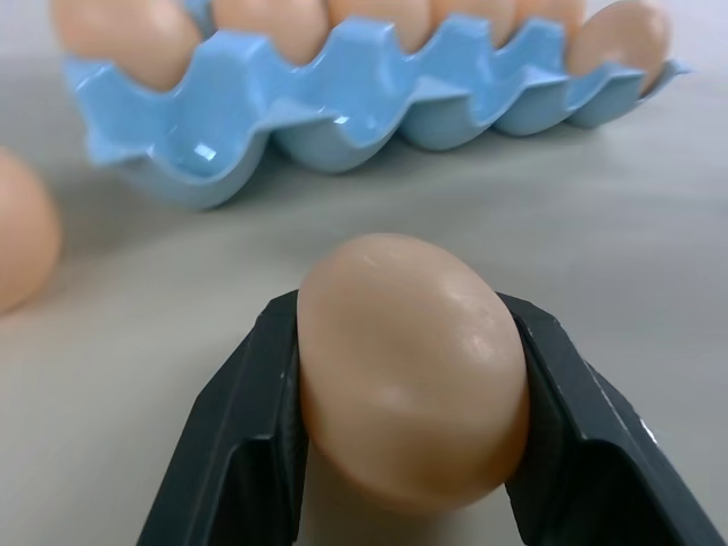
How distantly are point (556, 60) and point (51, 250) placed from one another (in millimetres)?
210

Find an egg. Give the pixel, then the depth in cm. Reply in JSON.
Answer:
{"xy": [413, 365], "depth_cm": 6.6}

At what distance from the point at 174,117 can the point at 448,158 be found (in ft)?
0.35

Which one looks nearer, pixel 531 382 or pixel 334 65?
pixel 531 382

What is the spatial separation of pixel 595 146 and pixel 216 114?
7.05 inches

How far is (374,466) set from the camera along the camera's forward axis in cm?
6.4

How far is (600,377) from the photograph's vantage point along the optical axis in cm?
6.6

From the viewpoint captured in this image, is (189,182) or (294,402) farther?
(189,182)

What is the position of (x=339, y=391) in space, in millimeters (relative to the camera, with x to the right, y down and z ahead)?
(-4, 17, 66)

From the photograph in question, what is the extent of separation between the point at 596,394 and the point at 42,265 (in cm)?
11.8

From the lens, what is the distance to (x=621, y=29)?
7.71 inches

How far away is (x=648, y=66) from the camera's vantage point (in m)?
0.20

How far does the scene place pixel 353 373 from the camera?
0.219ft

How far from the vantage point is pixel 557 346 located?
0.07m

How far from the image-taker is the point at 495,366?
66 mm

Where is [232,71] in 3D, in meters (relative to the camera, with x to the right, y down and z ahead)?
(-0.041, -0.063, 0.138)

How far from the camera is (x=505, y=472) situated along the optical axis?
0.218ft

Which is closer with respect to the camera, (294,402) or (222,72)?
(294,402)
